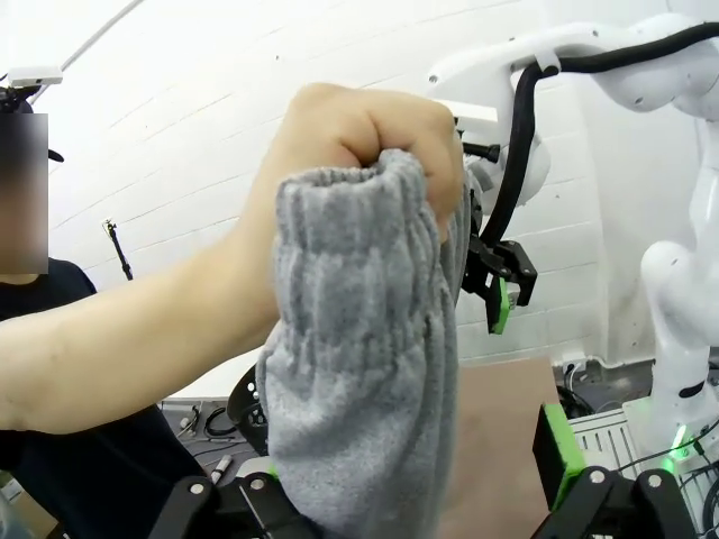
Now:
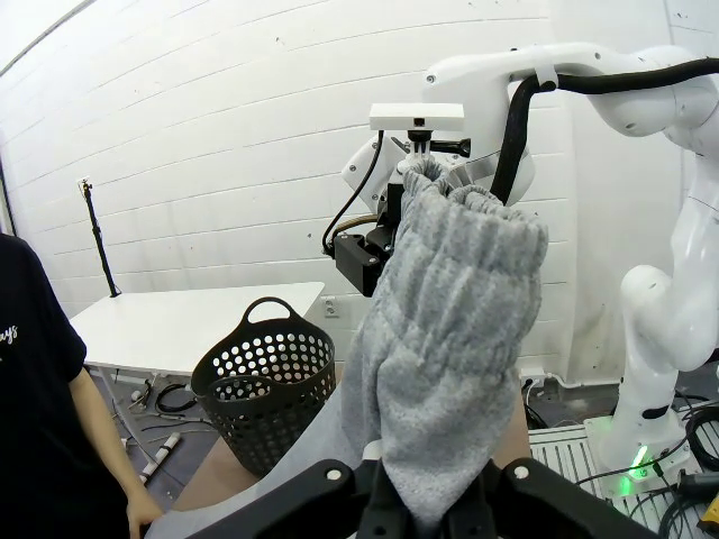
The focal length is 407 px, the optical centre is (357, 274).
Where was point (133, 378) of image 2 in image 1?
[179, 406]
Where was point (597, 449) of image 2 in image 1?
[637, 433]
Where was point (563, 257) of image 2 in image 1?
[590, 238]
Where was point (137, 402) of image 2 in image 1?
[186, 429]
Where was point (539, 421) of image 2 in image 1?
[585, 406]
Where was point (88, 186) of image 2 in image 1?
[112, 226]
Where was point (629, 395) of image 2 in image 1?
[663, 375]
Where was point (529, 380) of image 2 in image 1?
[571, 365]
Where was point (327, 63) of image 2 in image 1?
[329, 75]
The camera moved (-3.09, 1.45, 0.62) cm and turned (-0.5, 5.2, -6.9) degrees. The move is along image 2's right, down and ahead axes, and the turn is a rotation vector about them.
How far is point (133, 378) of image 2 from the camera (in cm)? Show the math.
Same point in image 1: (179, 406)
Lens distortion: too large to triangulate
Depth by eye: about 262.3 cm
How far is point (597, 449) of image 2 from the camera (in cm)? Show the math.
Same point in image 1: (637, 433)
Lens distortion: too large to triangulate
Depth by eye: about 69.5 cm
